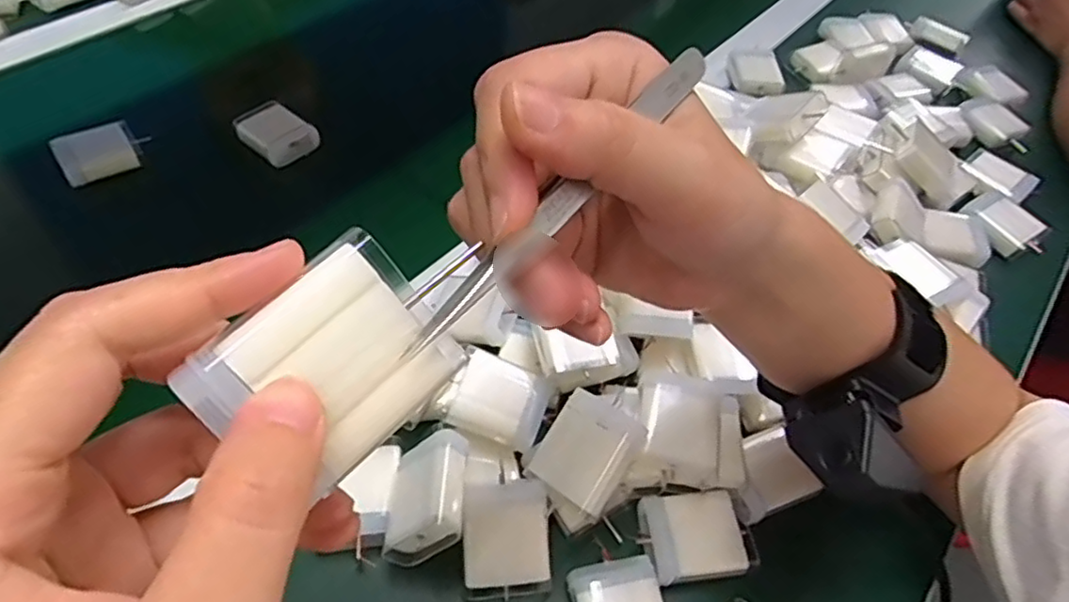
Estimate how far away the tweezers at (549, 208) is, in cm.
17.1
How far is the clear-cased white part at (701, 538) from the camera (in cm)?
33.8
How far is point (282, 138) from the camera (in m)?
0.503
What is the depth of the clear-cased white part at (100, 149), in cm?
48.0
